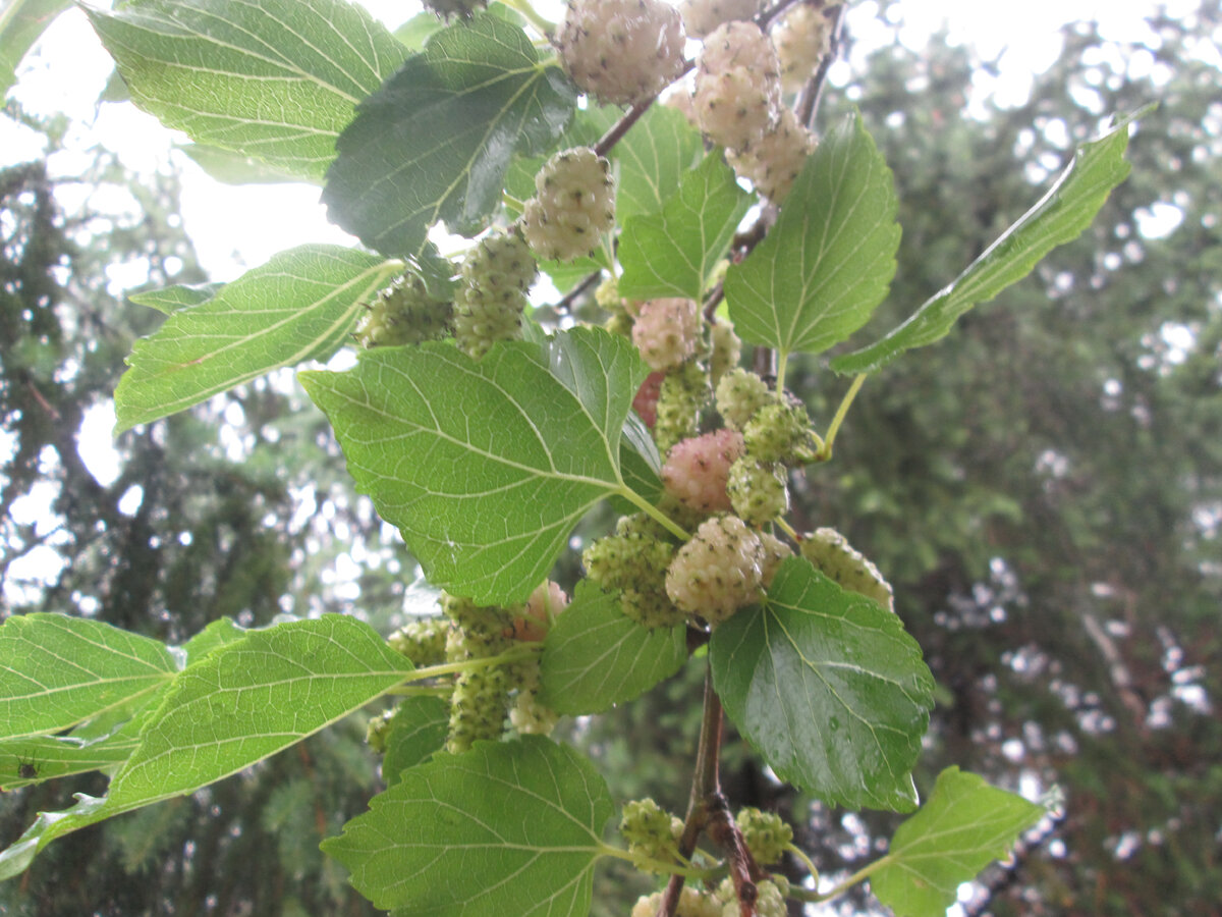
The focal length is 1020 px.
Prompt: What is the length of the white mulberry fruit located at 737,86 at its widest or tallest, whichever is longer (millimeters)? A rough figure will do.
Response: 23 millimeters

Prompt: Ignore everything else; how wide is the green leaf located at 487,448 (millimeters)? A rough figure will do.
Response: 46 millimeters

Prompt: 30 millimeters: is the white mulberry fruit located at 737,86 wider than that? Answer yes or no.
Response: No

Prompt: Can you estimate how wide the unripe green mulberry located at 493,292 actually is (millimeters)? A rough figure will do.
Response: 12 millimeters

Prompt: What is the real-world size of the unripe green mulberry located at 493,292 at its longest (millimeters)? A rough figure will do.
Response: 22 millimeters

